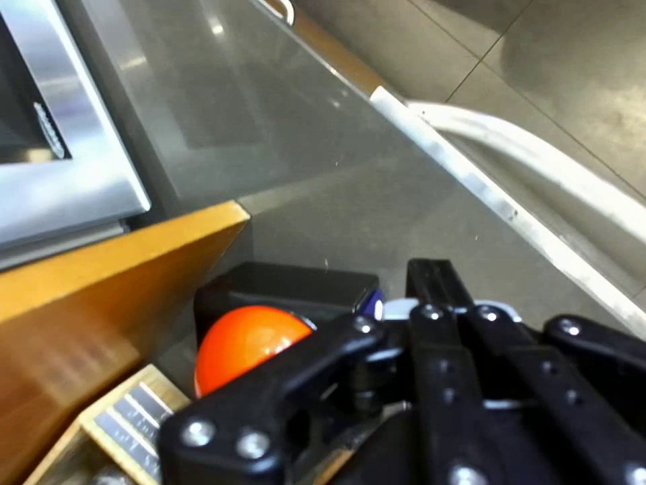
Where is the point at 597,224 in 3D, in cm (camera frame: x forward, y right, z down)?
(110.2, 62.9, -4.1)

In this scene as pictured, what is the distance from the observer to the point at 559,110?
107.7 cm

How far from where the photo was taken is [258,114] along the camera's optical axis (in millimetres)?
358

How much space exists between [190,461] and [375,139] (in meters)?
0.281

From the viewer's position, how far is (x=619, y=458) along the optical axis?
7.0 centimetres

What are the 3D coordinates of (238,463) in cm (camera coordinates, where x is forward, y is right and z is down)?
(8.6, -1.5, 3.8)

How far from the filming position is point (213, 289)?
32.2 centimetres

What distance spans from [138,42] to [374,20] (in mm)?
907

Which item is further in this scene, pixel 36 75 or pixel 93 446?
pixel 93 446

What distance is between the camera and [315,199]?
358 mm

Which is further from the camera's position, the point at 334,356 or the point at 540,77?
the point at 540,77

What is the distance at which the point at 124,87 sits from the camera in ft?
1.277

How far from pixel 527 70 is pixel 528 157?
0.815 meters

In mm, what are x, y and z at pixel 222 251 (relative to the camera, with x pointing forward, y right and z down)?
(384, -77, 7)

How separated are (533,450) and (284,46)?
314 millimetres

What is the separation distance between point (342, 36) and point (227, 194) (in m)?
0.943

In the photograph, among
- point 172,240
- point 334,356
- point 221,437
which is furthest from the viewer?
point 172,240

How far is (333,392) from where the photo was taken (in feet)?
0.397

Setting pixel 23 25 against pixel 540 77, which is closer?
pixel 23 25

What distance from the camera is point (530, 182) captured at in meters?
1.120

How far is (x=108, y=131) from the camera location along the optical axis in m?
0.369

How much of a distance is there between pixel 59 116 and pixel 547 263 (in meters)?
0.336

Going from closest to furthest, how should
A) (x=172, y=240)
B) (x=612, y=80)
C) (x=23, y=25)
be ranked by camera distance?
(x=172, y=240)
(x=23, y=25)
(x=612, y=80)
